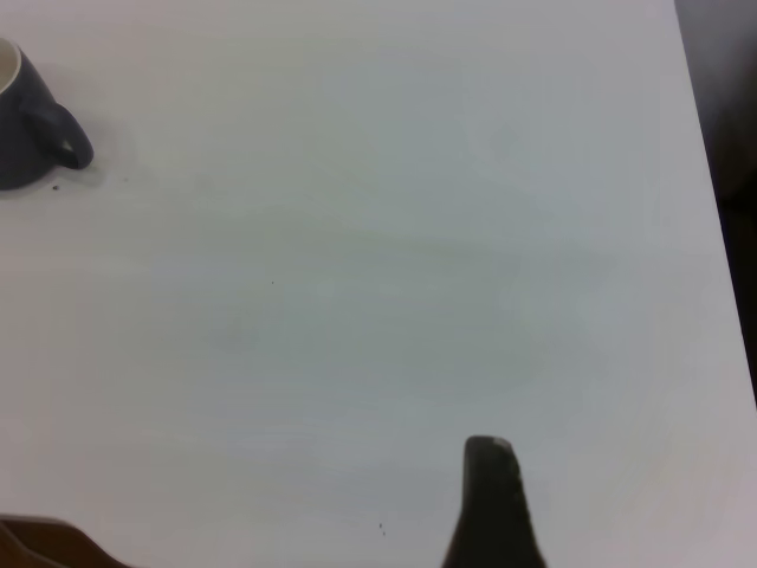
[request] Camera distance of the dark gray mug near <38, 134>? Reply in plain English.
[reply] That's 51.9 centimeters.
